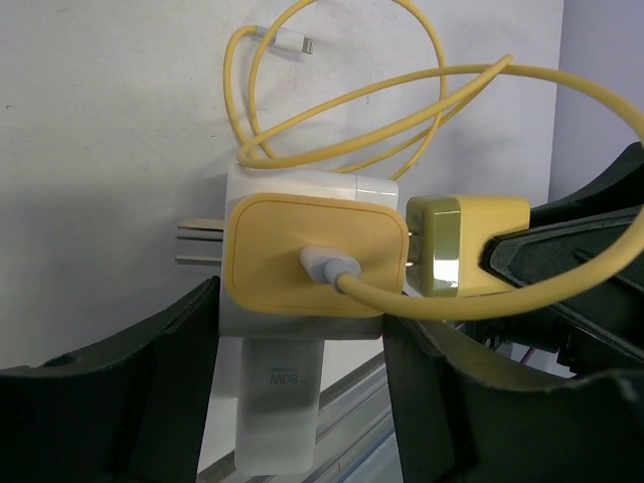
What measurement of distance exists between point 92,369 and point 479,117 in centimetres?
39.5

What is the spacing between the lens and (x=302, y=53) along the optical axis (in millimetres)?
204

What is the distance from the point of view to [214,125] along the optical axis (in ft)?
0.563

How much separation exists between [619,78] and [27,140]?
2.419 feet

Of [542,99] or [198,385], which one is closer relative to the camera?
[198,385]

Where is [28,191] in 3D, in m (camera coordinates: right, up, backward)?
(-0.094, 0.017, -0.126)

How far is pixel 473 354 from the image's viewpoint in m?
0.083

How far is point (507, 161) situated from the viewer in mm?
454

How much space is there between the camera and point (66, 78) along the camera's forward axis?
12.9 cm

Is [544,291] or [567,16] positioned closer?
[544,291]

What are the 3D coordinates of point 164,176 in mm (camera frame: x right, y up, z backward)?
(-63, 27, -158)

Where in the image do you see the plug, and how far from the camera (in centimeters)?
(468,245), 15.8 centimeters

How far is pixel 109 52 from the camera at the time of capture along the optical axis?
5.41 inches

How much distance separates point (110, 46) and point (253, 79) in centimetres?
6.1

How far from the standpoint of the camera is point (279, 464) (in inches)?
5.93

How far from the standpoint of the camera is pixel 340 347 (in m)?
0.261

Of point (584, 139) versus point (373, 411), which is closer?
point (373, 411)

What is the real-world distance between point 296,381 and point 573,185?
677 mm

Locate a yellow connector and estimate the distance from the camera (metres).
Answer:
(312,257), 0.106 metres

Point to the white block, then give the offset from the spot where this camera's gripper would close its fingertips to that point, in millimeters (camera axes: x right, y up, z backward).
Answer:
(312,186), offset (3, 36, 21)
